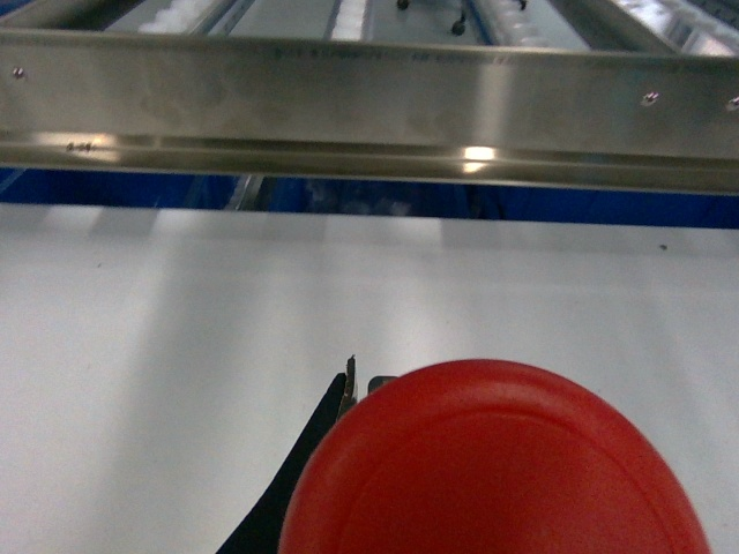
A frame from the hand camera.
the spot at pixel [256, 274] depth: 15.2 inches
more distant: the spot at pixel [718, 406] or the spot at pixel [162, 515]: the spot at pixel [718, 406]
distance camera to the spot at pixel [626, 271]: 16.0 inches
